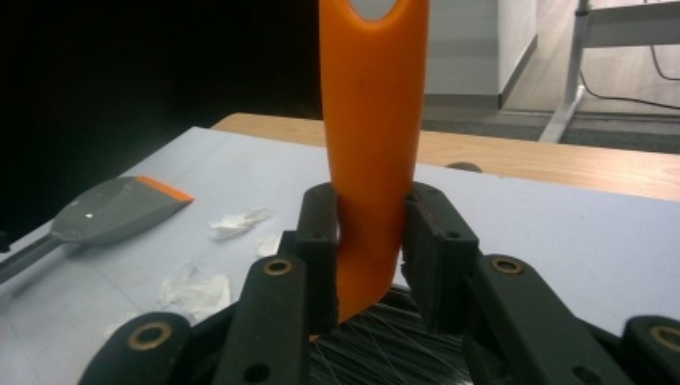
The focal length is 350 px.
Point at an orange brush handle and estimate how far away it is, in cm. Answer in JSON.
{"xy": [374, 55], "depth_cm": 7.7}
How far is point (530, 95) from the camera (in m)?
1.654
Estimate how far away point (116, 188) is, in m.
0.565
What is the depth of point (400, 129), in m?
0.086
